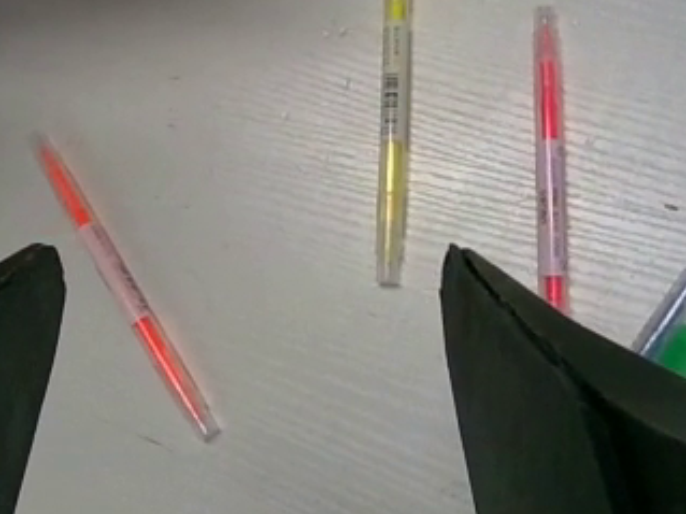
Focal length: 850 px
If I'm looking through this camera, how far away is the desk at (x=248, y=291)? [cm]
33 cm.
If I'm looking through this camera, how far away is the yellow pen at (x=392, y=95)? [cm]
33 cm.
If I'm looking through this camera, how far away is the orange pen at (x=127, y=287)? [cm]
34 cm.
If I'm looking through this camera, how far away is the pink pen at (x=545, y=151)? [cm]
31 cm.
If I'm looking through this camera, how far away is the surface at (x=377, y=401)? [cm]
31 cm.
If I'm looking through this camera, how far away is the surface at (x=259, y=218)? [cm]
33 cm.
